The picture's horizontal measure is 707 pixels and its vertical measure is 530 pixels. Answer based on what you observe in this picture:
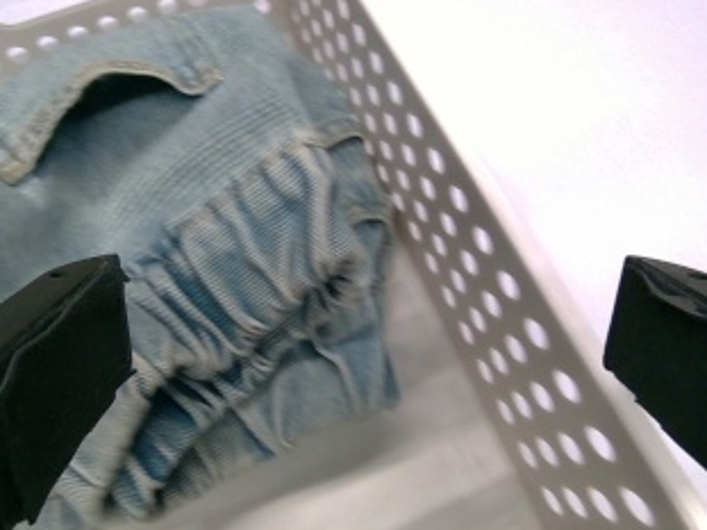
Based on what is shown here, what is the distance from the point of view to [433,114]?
147 millimetres

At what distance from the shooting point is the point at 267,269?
0.491 ft

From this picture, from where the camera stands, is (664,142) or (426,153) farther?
(664,142)

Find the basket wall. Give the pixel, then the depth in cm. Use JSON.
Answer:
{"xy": [483, 299], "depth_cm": 15.8}

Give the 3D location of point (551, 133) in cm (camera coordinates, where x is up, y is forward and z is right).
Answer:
(6.4, 24.3, 9.6)

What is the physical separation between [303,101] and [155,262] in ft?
0.252

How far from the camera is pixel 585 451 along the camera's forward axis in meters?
0.132

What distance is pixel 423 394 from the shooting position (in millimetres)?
195

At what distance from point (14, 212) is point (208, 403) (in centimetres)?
8.9

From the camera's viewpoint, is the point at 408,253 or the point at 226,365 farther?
the point at 408,253

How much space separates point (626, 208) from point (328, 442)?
0.166 meters

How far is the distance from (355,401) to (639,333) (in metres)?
0.095

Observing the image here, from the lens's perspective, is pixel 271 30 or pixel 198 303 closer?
pixel 198 303

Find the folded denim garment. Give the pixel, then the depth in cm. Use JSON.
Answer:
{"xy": [223, 253], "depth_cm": 15.4}

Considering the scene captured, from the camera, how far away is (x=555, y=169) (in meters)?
0.235

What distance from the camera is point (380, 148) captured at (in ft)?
0.653

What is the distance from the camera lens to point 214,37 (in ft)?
0.645

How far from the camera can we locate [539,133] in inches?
9.59

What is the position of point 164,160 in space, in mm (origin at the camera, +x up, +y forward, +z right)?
(39, 179, -70)
